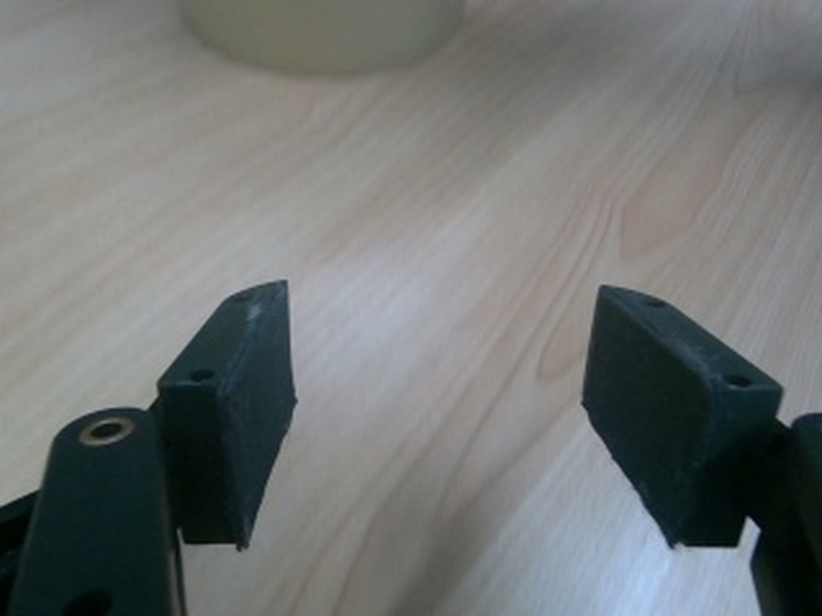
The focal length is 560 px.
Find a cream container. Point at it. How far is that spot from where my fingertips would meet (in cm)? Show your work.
Where the fingertips would meet: pixel (437, 345), depth: about 11.4 cm
Cream container: pixel (322, 26), depth: about 21.6 cm
Forward = object depth - fingertip depth = 21.6 - 11.4 = 10.2 cm
Right of the fingertips: about -3.6 cm
Down from the fingertips: about -11.7 cm
Distance = sqrt(forward^2 + right^2 + down^2) = sqrt(10.2^2 + (-3.6)^2 + (-11.7)^2) = 15.9 cm
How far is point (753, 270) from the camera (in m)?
0.180
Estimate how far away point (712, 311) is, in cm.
16.9
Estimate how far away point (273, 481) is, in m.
0.132
